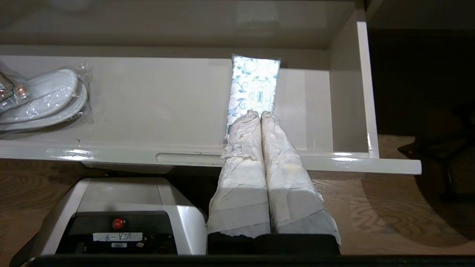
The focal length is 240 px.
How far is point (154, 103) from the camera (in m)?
0.55
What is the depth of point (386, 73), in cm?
100.0
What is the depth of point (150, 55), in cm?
58.0
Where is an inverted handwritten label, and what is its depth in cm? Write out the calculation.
Location: (117, 237)
Opposite edges: (93, 237), (142, 237)
Size in pixels = 142 - 93 = 49 px
Real size ≈ 13.2 cm
Distance from the camera = focal length * real size / size in pixels = 240 * 13.2 / 49 = 64.7 cm
